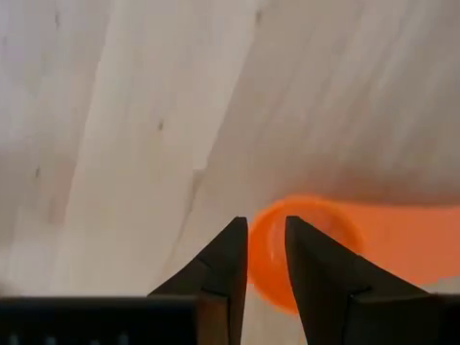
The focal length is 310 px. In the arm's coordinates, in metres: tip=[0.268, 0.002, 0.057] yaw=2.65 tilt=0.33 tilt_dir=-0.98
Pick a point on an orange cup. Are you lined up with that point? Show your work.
Orange cup: at (342, 228)
Going straight down, the gripper lands at: (295, 187)
Gap right in the image ≈ 0.025 m
Gap up in the image ≈ -0.013 m
Image right, in the arm's axes = (cos(yaw), sin(yaw)) = (cos(2.65), sin(2.65)) = (-0.882, 0.472)
Image up, in the arm's axes = (-sin(yaw), cos(yaw)) = (-0.472, -0.882)
Move = gap right × image right + gap up × image up = 0.025 × (-0.882, 0.472) + (-0.013) × (-0.472, -0.882) = (-0.016, 0.023) m
New position = tip + move = (0.268, 0.002) + (-0.016, 0.023) = (0.252, 0.025) m
Distance to move = √((-0.016)² + 0.023²) = 0.028 m
Lined up (within 0.02 m)? 0.028 ≥ 0.02, so no
